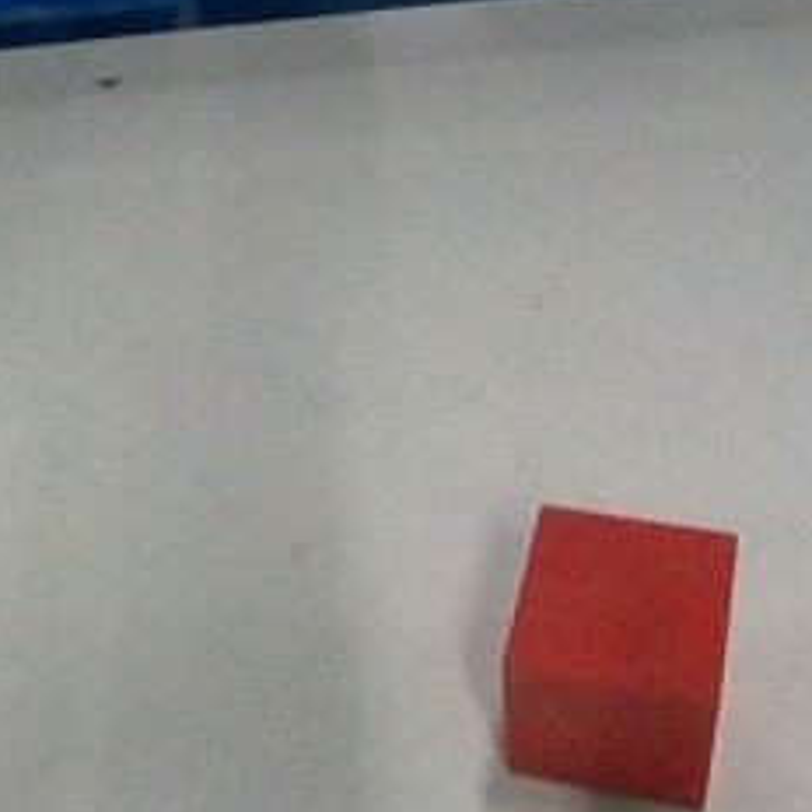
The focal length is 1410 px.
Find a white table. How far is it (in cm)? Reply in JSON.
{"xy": [127, 404], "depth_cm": 33.3}
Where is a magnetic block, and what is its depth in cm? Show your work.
Location: (621, 649)
Edge pixels: (595, 788), (638, 518)
Size in the image = √((638 - 595)² + (788 - 518)²) = 273 px
Physical size ≈ 4.7 cm
Distance = focal length · physical size / size in the image = 1410 · 4.7 / 273 = 24.3 cm
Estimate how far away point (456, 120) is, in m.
0.42
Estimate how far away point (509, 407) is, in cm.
32.4
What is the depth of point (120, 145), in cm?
41.8
